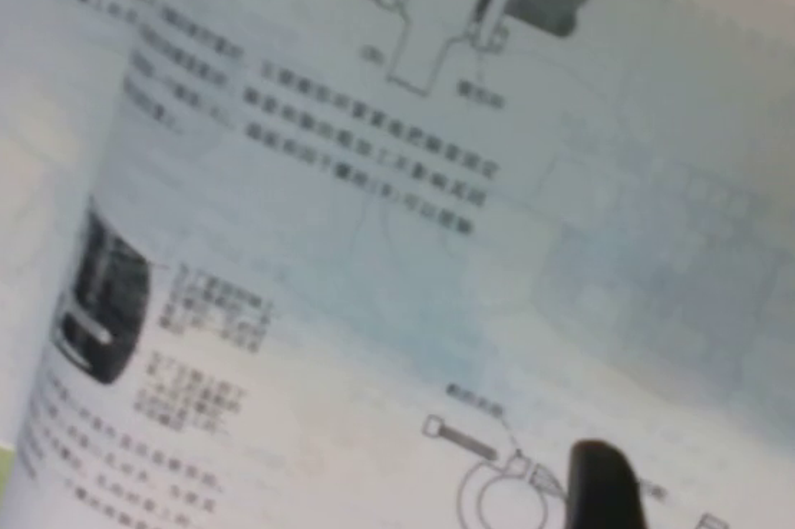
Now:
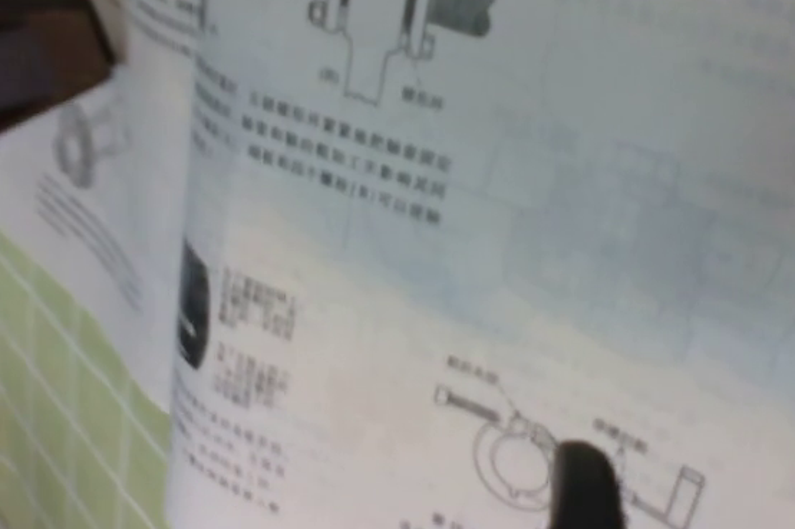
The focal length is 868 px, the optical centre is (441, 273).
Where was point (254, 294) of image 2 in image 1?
[219, 297]
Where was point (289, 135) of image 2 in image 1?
[305, 117]
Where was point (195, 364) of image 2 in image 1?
[105, 378]
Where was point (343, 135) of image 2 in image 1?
[375, 124]
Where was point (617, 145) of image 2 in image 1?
[696, 172]
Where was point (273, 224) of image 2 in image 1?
[261, 215]
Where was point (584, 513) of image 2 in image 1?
on the gripper
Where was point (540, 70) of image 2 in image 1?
[624, 84]
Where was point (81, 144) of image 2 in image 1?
out of view
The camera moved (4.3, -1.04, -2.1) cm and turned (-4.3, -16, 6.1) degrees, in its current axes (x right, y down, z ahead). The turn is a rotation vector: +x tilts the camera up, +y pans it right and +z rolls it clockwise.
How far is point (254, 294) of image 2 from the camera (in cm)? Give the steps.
In image 1: (219, 297)
Lens distortion: small
With the camera's turn undone = (219, 297) rotated by (4.3, 16, -6.1) degrees = (466, 242)
Parallax in x = 466 − 254 = 212 px
Pixels from centre = 466 − 441 = 25 px
Depth = (focal length × move right − pixels from centre × move ahead) / parallax = (868 × 4.3 − 25 × (-2.1)) / 212 = (3732.4 − (-52.5)) / 212 = 3784.9 / 212 = 17.9 cm
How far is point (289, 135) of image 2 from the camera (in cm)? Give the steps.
In image 1: (305, 117)
Lens distortion: small
With the camera's turn undone = (305, 117) rotated by (4.3, 16, -6.1) degrees = (529, 52)
Parallax in x = 529 − 289 = 240 px
Pixels from centre = 529 − 441 = 88 px
Depth = (focal length × move right − pixels from centre × move ahead) / parallax = (868 × 4.3 − 88 × (-2.1)) / 240 = (3732.4 − (-184.8)) / 240 = 3917.2 / 240 = 16.3 cm
